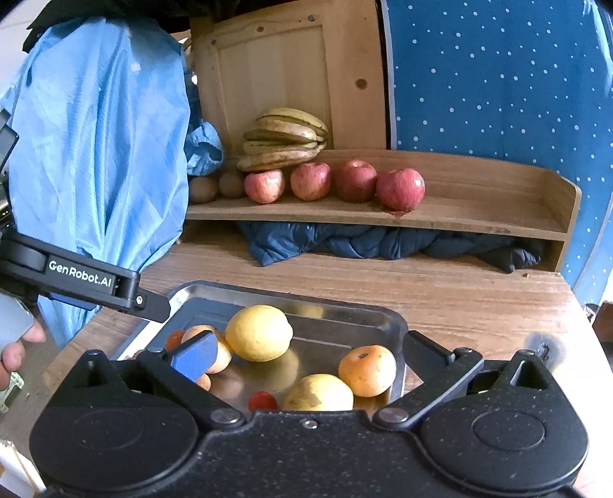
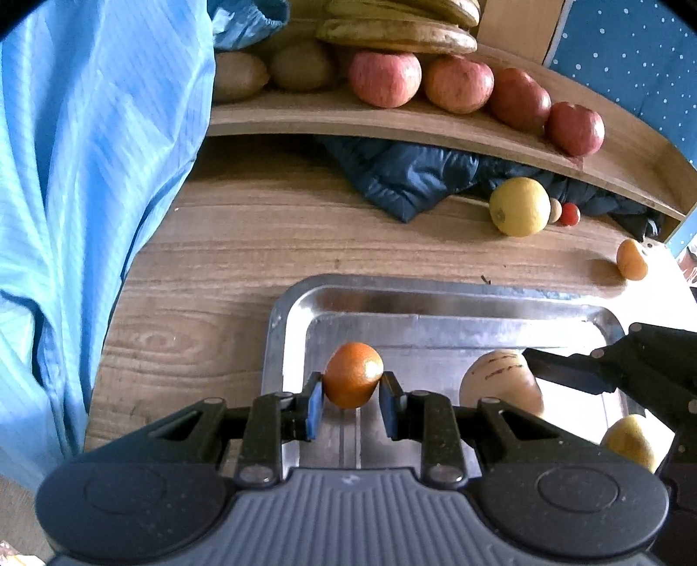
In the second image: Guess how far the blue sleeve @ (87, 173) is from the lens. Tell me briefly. The blue sleeve @ (87, 173) sits 14.1 centimetres from the camera.
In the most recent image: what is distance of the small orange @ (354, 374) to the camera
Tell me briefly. Looking through the camera, the small orange @ (354, 374) is about 13.9 centimetres away.
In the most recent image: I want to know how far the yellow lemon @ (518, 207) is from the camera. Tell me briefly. The camera sees the yellow lemon @ (518, 207) at a depth of 23.8 centimetres.
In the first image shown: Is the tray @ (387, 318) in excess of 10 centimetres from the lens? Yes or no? Yes
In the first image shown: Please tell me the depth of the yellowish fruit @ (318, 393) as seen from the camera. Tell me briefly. The distance between the lens and the yellowish fruit @ (318, 393) is 18.7 centimetres.
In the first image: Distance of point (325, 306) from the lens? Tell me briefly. The distance from the camera to point (325, 306) is 32.2 centimetres.
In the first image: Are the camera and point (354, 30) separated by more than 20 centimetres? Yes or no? Yes
